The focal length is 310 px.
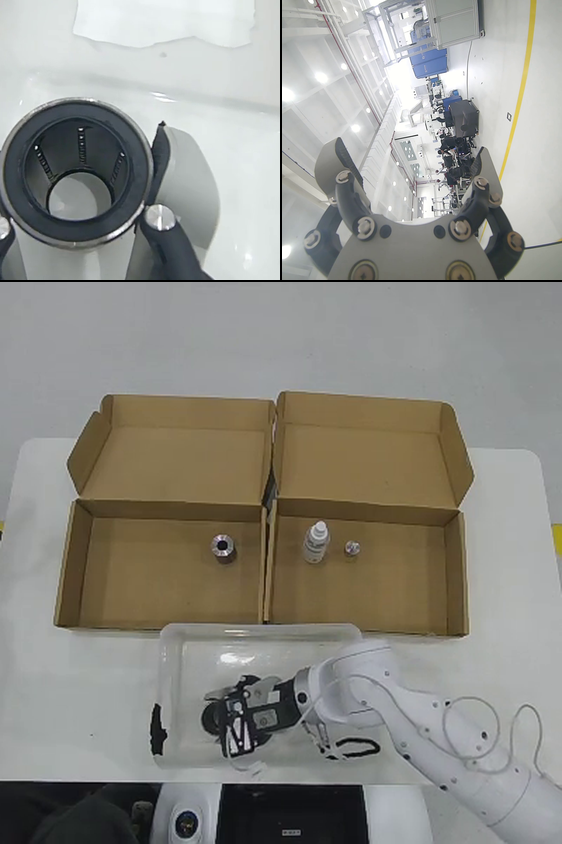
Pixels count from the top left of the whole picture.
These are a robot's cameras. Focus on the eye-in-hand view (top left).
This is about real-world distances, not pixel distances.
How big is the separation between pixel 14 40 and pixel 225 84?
12.1 cm

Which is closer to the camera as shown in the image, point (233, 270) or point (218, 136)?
point (233, 270)

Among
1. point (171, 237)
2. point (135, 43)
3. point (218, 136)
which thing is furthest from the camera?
point (218, 136)

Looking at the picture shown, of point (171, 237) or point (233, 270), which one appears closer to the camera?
point (171, 237)

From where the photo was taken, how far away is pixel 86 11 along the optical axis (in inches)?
5.54

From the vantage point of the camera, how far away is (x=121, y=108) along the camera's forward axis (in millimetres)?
186

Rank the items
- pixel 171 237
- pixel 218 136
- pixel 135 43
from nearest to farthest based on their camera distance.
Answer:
pixel 171 237
pixel 135 43
pixel 218 136

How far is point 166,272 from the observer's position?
76 millimetres

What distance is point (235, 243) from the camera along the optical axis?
0.168 meters

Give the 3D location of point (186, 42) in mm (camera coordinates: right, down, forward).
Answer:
(21, -46, 153)

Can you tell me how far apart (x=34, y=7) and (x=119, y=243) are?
4.91 inches

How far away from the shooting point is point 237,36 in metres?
0.145

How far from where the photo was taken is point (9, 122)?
6.83 inches

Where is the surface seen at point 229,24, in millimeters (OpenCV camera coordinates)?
(37, -49, 139)

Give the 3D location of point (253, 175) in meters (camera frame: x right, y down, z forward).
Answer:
(0.062, 0.020, 0.182)

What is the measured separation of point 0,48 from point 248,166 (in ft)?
0.516

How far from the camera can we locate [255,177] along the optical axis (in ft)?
0.596

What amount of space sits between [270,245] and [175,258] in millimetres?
112

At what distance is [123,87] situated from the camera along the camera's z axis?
0.190 metres

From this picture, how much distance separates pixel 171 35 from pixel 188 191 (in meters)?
0.081

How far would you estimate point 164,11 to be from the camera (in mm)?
137

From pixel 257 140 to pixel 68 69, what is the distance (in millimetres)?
120
